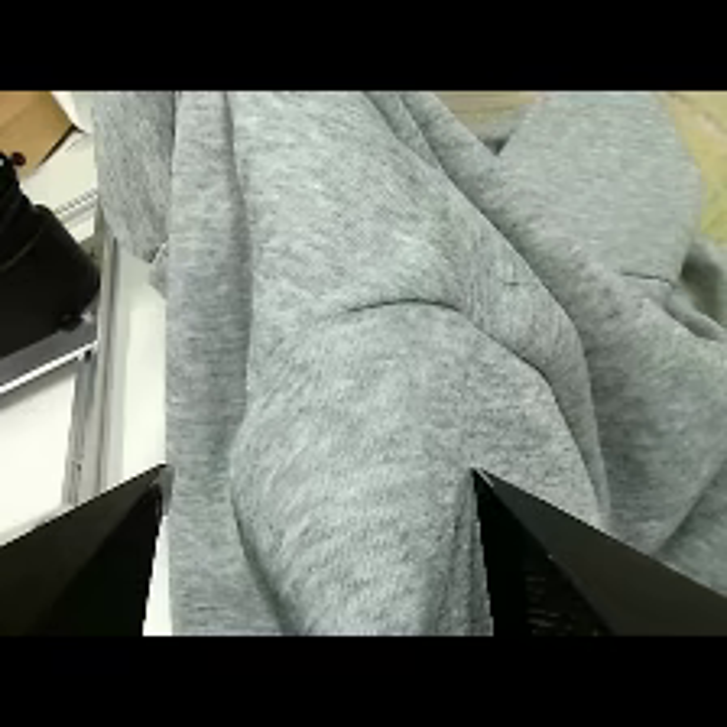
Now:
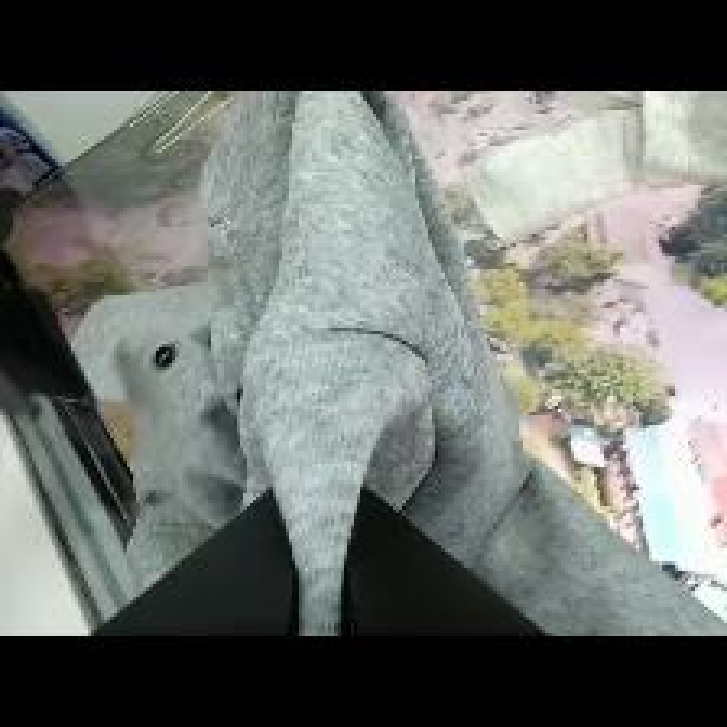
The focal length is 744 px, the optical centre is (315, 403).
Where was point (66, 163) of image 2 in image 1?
out of view
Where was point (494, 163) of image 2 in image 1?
out of view
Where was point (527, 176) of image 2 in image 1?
out of view
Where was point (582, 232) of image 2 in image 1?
out of view
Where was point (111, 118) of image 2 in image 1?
out of view
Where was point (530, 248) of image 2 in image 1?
out of view
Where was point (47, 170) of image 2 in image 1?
out of view
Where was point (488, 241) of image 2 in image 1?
out of view
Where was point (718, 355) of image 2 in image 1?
out of view
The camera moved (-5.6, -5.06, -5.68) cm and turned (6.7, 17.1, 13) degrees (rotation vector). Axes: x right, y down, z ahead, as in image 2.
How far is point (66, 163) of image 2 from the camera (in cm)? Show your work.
Same point in image 1: out of view, so can't triangulate
Depth ≈ 107.5 cm
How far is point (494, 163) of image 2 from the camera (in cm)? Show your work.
Same point in image 1: out of view, so can't triangulate
Depth ≈ 64.2 cm
